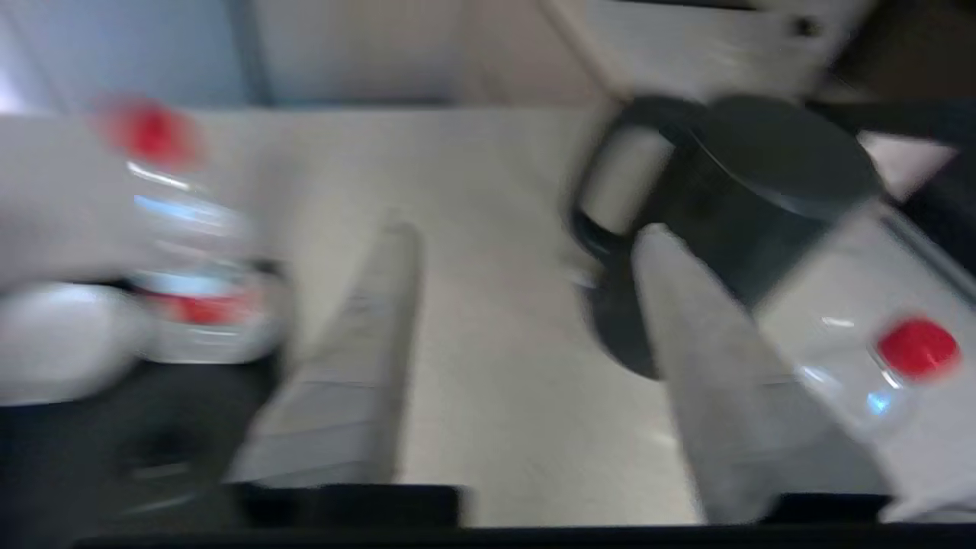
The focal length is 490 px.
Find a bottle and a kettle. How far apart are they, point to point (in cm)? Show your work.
Bottle: at (865, 380), depth ≈ 25.9 cm
Kettle: at (767, 174), depth ≈ 27.5 cm
Gap across the image ≈ 12.1 cm
Depth gap = 27.5 - 25.9 = 1.6 cm
Distance = √(gap across the image² + depth gap²) = √(12.1² + 1.6²) = 12.2 cm
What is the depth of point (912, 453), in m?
0.42
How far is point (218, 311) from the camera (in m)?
0.34
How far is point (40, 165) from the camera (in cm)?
44.3
